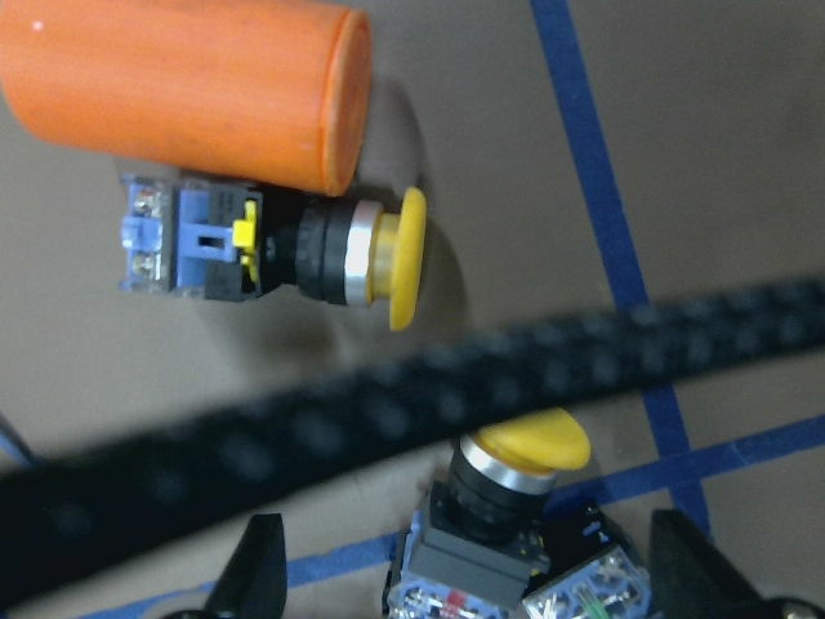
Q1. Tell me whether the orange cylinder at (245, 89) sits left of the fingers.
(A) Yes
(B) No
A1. A

